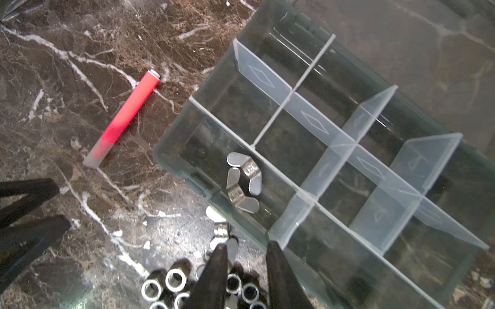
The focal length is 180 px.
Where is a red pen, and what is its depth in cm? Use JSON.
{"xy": [148, 83], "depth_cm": 21.0}
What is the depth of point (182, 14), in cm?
22.7
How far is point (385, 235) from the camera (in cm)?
16.1
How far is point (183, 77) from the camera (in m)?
0.22
